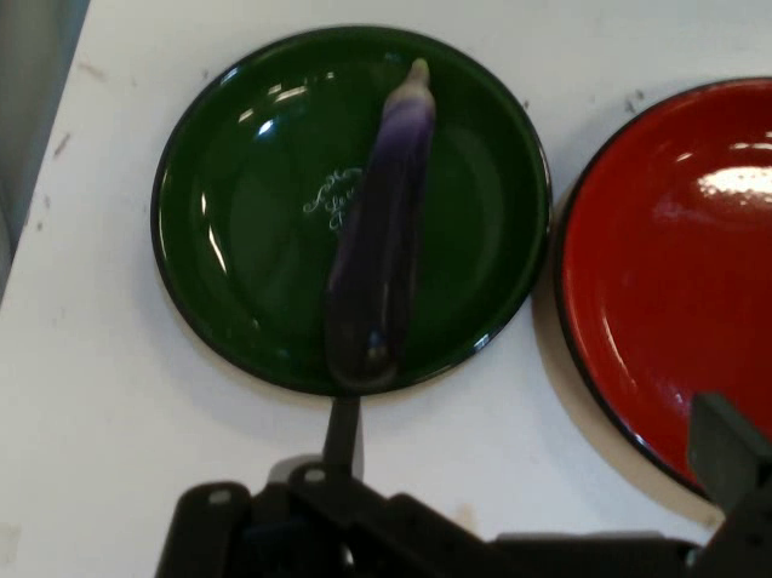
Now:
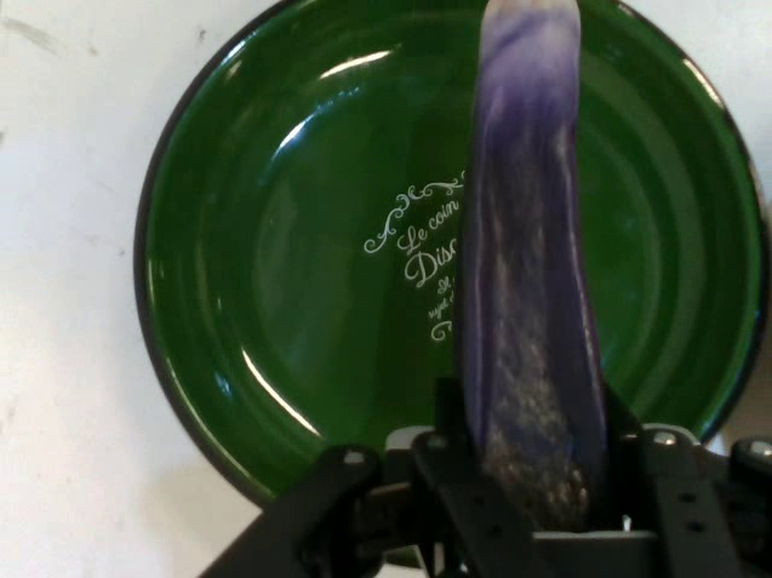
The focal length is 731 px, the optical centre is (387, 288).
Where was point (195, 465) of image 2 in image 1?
[185, 343]
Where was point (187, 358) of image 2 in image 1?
[182, 267]
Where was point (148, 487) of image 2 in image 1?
[153, 356]
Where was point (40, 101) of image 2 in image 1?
[97, 114]
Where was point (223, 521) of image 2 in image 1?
[201, 378]
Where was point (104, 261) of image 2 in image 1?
[133, 215]
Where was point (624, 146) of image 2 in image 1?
[471, 145]
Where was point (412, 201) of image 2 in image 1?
[336, 180]
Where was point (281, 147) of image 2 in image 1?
[252, 143]
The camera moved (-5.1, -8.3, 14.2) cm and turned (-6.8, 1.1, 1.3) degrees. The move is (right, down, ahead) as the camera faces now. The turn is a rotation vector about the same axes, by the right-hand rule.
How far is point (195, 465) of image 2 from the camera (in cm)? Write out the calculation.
Same point in image 1: (185, 343)
Lens distortion: small
With the camera's turn undone = (185, 343) rotated by (6.8, -1.1, -1.3) degrees = (171, 261)
Shift in y = 261 - 465 = -204 px
Pixels from centre = 261 - 288 = -27 px
Depth = (focal length * move down - pixels from centre * move ahead) / shift = (731 * (-8.3) - (-27) * 14.2) / (-204) = (-6067.3 - (-383.4)) / (-204) = -5683.9 / (-204) = 27.9 cm
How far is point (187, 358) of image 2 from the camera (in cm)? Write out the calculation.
Same point in image 1: (182, 267)
Lens distortion: small
With the camera's turn undone = (182, 267) rotated by (6.8, -1.1, -1.3) degrees = (163, 184)
Shift in y = 184 - 358 = -174 px
Pixels from centre = 184 - 288 = -104 px
Depth = (focal length * move down - pixels from centre * move ahead) / shift = (731 * (-8.3) - (-104) * 14.2) / (-174) = (-6067.3 - (-1476.8)) / (-174) = -4590.5 / (-174) = 26.4 cm
